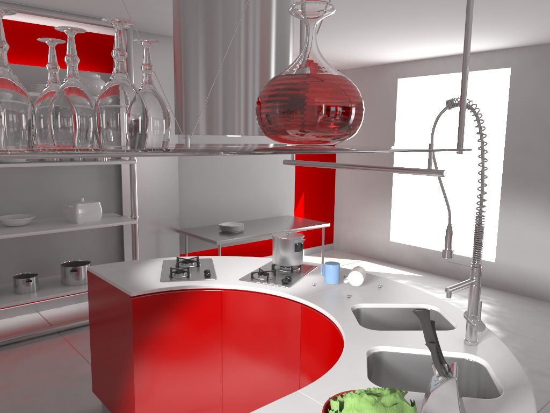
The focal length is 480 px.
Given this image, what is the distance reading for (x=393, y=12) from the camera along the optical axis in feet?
12.0

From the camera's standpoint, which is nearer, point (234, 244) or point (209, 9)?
point (209, 9)

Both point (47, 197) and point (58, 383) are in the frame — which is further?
point (47, 197)

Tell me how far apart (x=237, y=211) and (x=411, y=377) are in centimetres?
389

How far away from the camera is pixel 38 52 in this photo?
4217 millimetres

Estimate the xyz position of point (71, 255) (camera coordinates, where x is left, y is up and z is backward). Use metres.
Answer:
(1.85, -0.45, -4.32)

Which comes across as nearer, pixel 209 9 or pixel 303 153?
pixel 303 153

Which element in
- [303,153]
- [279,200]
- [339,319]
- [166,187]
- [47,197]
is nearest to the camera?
[303,153]

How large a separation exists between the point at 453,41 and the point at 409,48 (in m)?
0.53

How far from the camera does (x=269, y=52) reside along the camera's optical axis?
2.35m

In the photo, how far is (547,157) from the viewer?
4.81 metres

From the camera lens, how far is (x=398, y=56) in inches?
221

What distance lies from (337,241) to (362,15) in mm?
3898

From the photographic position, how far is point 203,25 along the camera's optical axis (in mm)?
2285

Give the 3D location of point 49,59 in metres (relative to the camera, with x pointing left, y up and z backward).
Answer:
(0.30, 0.20, -0.64)

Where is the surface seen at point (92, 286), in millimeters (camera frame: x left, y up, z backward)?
(1052, -460, -2749)

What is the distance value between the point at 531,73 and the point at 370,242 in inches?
112

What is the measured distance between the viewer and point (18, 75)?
12.7 feet

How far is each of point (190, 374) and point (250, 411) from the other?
38 cm

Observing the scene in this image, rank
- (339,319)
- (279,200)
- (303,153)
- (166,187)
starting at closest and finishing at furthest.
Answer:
(303,153)
(339,319)
(166,187)
(279,200)

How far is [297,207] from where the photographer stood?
21.5ft

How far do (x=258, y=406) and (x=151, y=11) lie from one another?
296 cm

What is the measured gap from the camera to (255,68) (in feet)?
7.61
